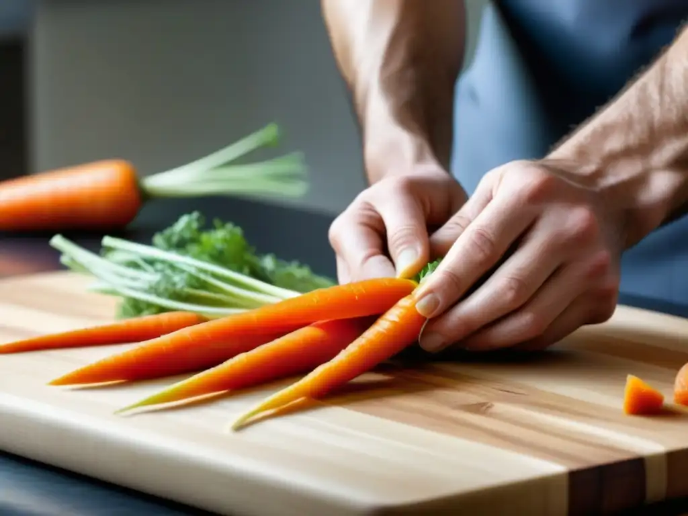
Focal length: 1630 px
(1) Estimate the actual length of the carrot at 240,333. [inches] Leave out the unit.
Solution: 6.8
(2) the depth at the carrot at 240,333, in inches? Leave out the unit.
Solution: 29.1
(3) Tell me the distance from the camera to the carrot greens at 189,271. [inches] Leave out the unit.
Solution: 32.3
